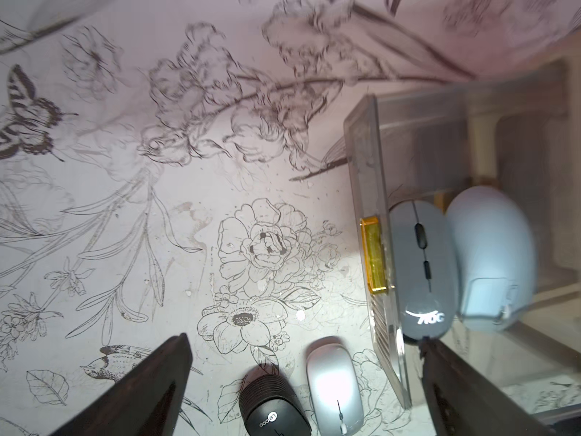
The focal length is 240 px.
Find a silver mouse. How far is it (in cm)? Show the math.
Position in the image: (335, 394)
Edge pixels: (310, 395), (358, 386)
Size in the image = √((358 − 310)² + (395 − 386)²) = 49 px
Physical size ≈ 5.6 cm
Distance from the camera = focal length × physical size / size in the image = 240 × 5.6 / 49 = 27.4 cm
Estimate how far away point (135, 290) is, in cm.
26.1
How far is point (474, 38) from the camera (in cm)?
29.5
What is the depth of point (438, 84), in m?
0.292
